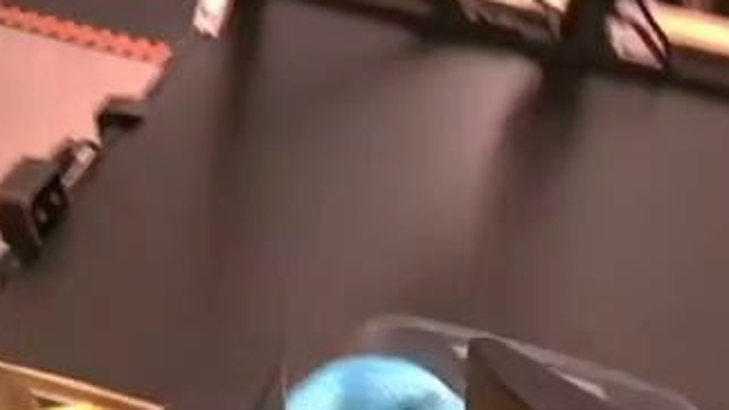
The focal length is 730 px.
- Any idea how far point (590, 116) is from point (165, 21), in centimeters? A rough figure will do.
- 191 cm
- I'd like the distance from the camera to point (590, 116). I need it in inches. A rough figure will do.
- 28 in
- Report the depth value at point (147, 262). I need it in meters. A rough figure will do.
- 0.48 m
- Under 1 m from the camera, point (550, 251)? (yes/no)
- yes
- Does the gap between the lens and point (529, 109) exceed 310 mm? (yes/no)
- yes
